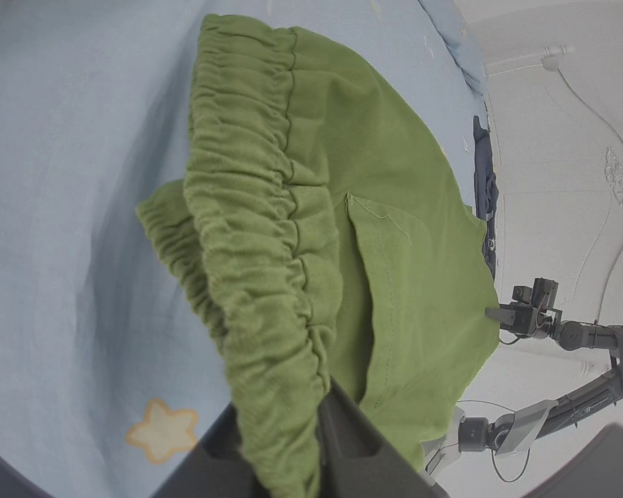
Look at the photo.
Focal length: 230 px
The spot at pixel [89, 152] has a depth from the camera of 5.8 centimeters.
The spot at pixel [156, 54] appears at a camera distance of 6.8 centimeters.
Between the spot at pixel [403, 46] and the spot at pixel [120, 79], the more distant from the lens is the spot at pixel [403, 46].
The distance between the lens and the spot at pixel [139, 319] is 7.8 centimeters.
